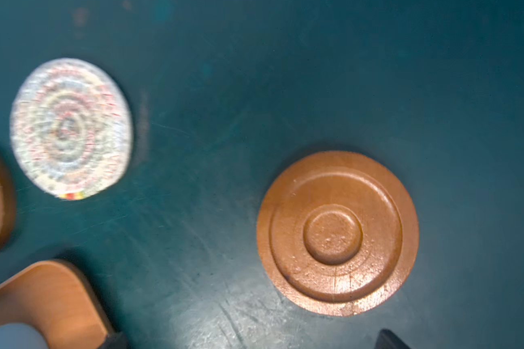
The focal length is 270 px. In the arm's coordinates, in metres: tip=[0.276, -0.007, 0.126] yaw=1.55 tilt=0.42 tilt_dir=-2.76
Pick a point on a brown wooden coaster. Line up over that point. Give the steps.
Brown wooden coaster: at (338, 220)
Where the gripper would land: (267, 253)
Offset right in the picture ≈ 0.051 m
Offset up in the picture ≈ 0.023 m
Picture right, in the arm's axes = (cos(yaw), sin(yaw)) = (cos(1.55), sin(1.55)) = (0.021, 1.000)
Picture up, in the arm's axes = (-sin(yaw), cos(yaw)) = (-1.000, 0.021)
Move = offset right × picture right + offset up × picture up = 0.051 × (0.021, 1.000) + 0.023 × (-1.000, 0.021) = (-0.022, 0.051) m
Goal = tip + move = (0.276, -0.007) + (-0.022, 0.051) = (0.254, 0.044) m
Length of the move = √((-0.022)² + 0.051²) = 0.056 m
Lined up before moving (within 0.02 m)? 0.056 ≥ 0.02, so no
